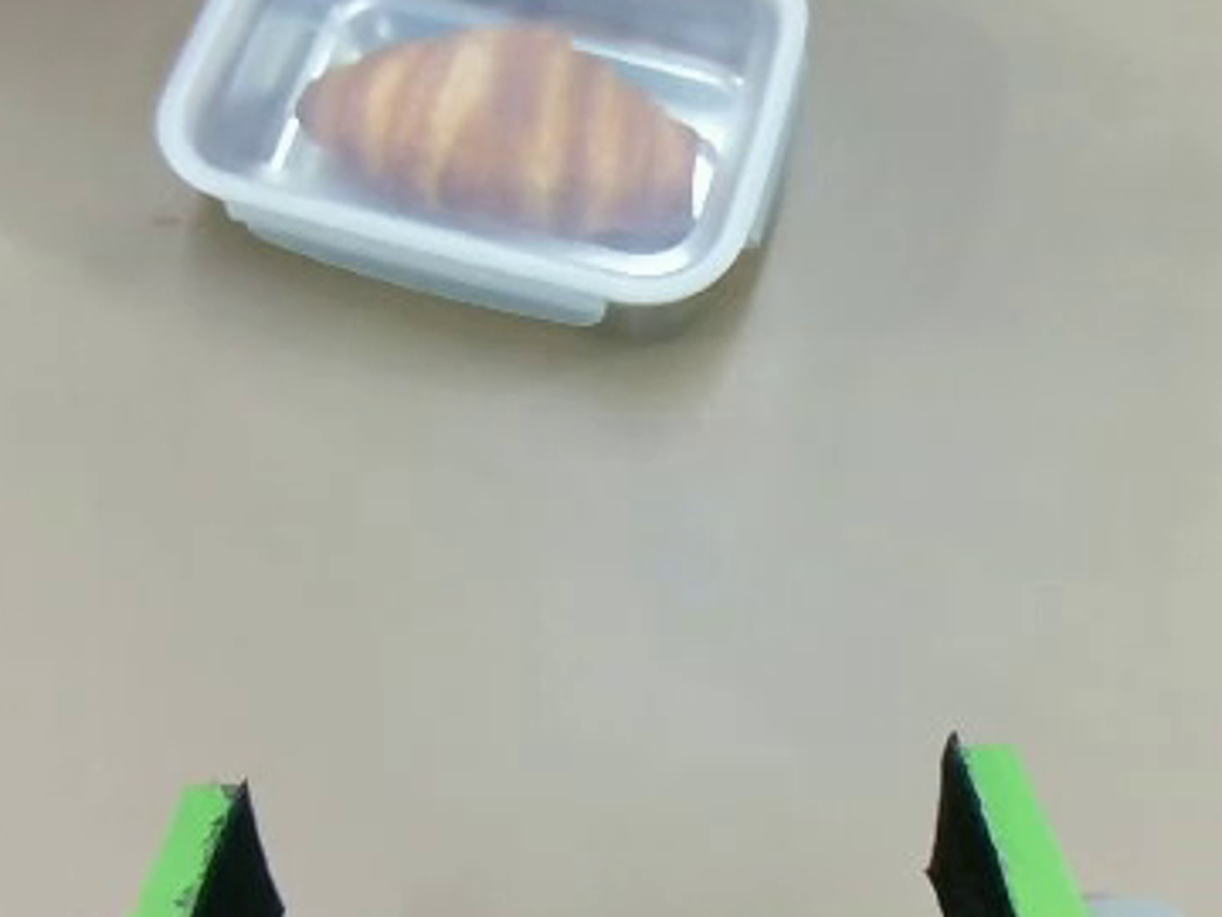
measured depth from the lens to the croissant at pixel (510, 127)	39 cm
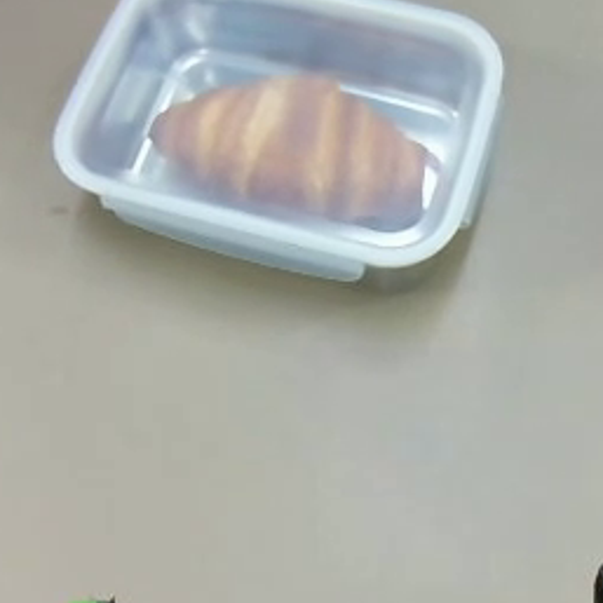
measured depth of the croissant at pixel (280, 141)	39 cm
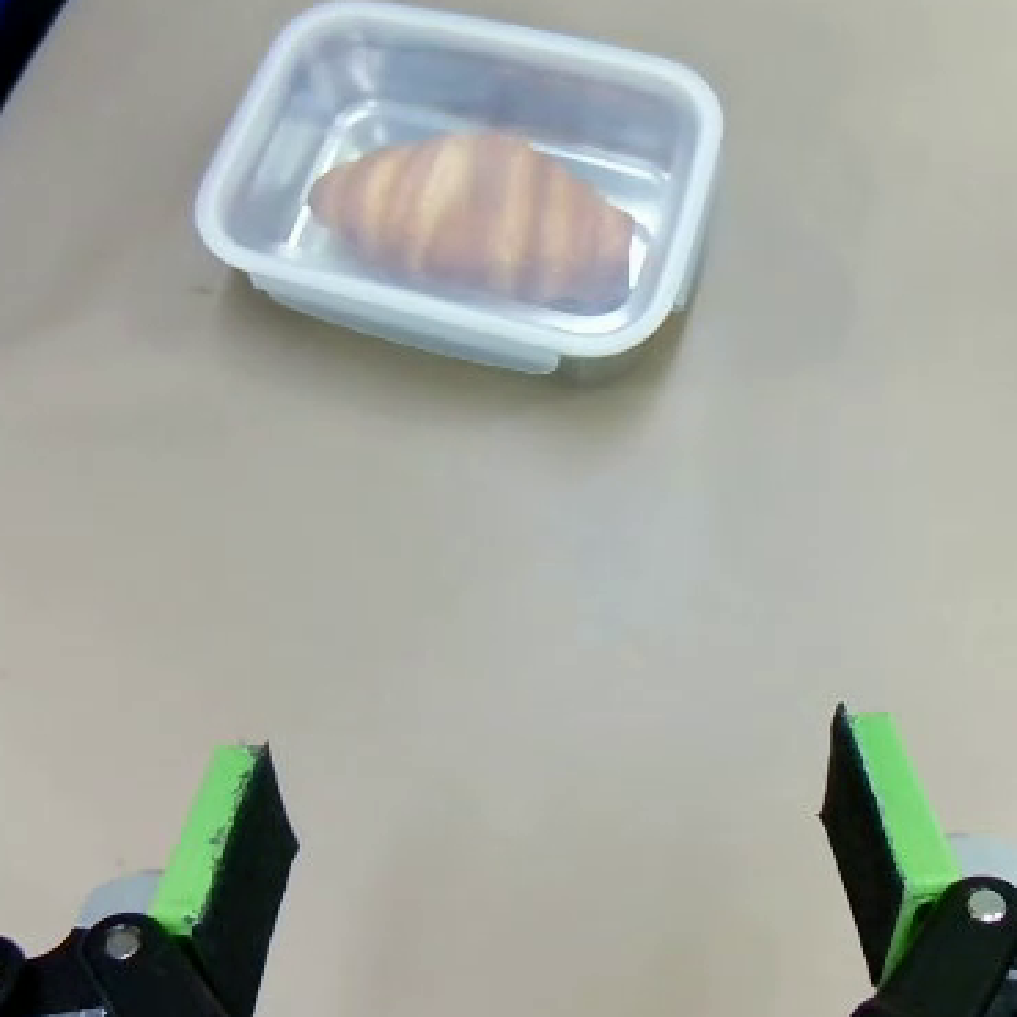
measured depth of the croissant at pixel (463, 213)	39 cm
